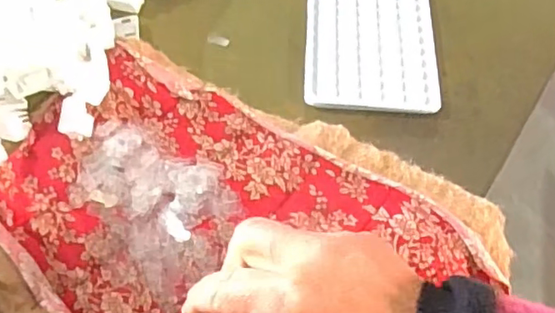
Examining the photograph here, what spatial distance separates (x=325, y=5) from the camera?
0.445 metres

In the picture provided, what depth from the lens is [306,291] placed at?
0.235 m

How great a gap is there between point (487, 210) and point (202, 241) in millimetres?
178

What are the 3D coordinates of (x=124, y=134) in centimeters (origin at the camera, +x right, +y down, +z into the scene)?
(-9.9, -1.4, 37.0)

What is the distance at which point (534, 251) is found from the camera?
3.692 feet

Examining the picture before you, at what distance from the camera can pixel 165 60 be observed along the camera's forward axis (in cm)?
39.7

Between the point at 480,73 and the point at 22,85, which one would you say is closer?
the point at 22,85

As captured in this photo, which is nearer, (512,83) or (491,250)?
(491,250)

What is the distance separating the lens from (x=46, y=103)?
381 mm

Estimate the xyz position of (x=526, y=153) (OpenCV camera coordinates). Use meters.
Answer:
(0.538, -0.005, 1.195)

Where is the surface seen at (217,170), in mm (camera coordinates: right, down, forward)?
(-38, 9, 359)

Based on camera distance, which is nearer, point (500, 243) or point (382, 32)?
point (500, 243)

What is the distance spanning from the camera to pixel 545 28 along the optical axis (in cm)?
46.6

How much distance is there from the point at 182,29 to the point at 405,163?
0.200 metres

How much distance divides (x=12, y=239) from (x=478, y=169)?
28.7cm

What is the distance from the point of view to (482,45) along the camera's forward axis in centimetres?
44.9

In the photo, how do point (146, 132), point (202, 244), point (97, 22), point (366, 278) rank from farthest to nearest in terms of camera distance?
1. point (97, 22)
2. point (146, 132)
3. point (202, 244)
4. point (366, 278)

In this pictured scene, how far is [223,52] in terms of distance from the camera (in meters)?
0.428

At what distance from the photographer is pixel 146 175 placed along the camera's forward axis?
35.1 cm

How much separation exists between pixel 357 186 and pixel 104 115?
171mm

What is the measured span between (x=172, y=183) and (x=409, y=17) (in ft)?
0.749

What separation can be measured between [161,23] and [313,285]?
27.3cm

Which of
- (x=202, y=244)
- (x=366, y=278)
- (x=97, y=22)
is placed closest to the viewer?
(x=366, y=278)
